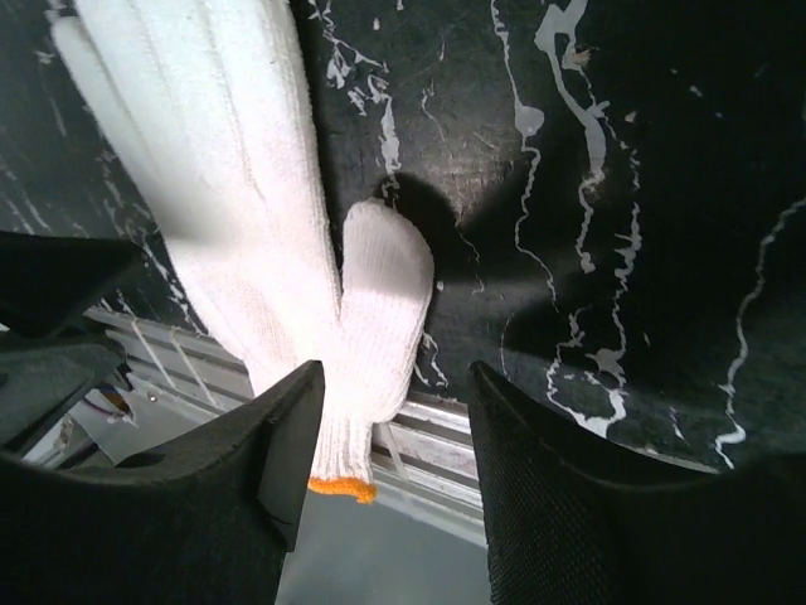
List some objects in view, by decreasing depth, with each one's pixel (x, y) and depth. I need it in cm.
1. white knitted glove: [205, 106], 15.6 cm
2. white knitted glove: [388, 265], 15.4 cm

